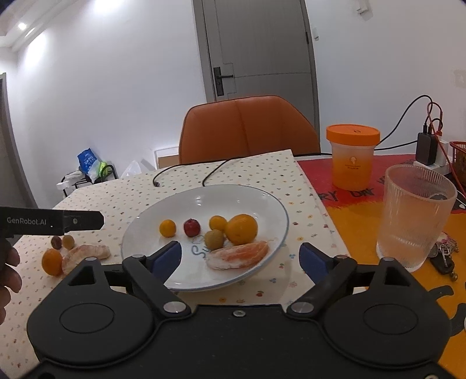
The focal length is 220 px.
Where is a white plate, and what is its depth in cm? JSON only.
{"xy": [227, 200], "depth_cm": 33.1}
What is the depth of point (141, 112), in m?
1.63
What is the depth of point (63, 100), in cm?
149.8
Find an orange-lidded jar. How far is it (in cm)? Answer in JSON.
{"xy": [353, 144], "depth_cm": 31.4}
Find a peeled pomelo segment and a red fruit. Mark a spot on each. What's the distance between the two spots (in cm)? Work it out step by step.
Peeled pomelo segment: pixel (243, 255), depth ≈ 21.6 cm
Red fruit: pixel (191, 226), depth ≈ 28.5 cm
Gap in the image plane ≈ 7.0 cm
Depth gap = 28.5 − 21.6 = 6.9 cm
Distance = √(gap in the image plane² + depth gap²) = √(7.0² + 6.9²) = 9.8 cm
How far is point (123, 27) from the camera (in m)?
1.27
